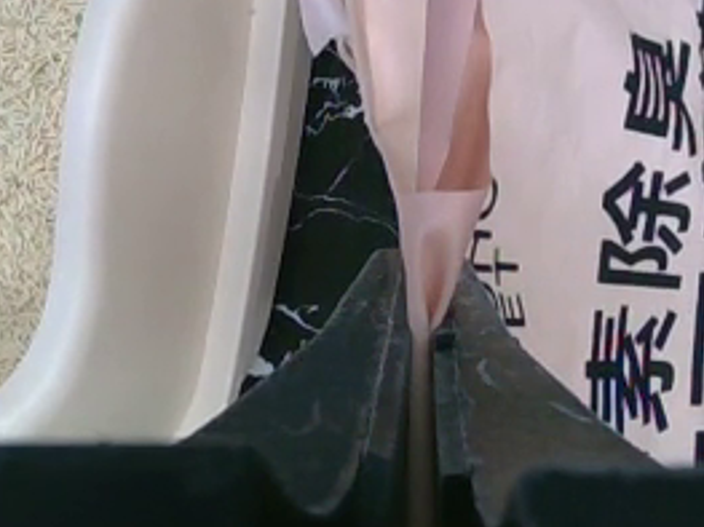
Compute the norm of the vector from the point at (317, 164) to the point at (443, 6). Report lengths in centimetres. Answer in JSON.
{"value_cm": 30.7}

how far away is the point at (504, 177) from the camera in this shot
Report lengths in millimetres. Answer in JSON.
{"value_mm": 168}

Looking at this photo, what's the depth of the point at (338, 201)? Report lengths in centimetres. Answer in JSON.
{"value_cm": 43.2}

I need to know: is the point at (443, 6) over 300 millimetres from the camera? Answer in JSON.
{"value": false}

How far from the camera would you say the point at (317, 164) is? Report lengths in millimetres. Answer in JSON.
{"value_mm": 434}

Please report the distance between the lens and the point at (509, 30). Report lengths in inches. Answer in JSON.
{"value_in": 6.6}

